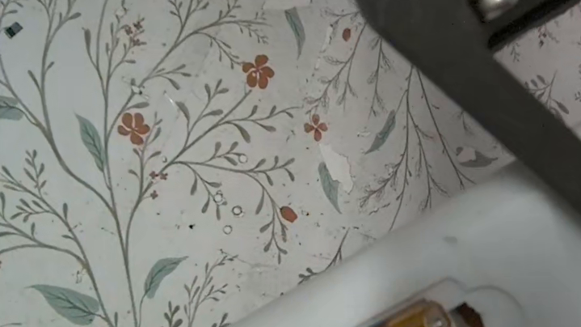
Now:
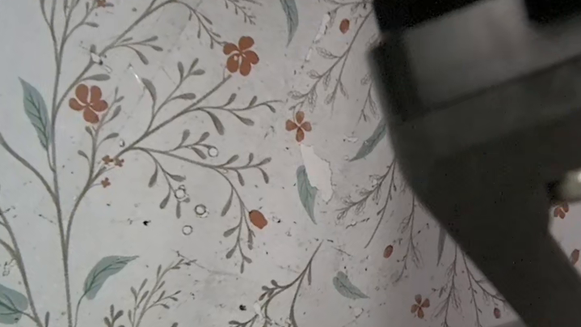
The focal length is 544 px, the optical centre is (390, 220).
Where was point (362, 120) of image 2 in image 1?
[372, 115]
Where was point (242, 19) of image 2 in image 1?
[256, 40]
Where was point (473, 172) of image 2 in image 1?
moved
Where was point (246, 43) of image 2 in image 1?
[262, 60]
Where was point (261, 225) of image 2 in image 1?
[292, 219]
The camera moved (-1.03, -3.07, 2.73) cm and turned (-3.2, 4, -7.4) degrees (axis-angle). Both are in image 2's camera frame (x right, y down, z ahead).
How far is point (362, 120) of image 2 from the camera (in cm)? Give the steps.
In image 1: (372, 115)
Lens distortion: small, but non-square pixels can throw off triangulation
Depth by eye ≈ 32.8 cm
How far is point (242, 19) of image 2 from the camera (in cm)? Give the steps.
In image 1: (256, 40)
Lens distortion: small, but non-square pixels can throw off triangulation
Depth by eye ≈ 29.2 cm
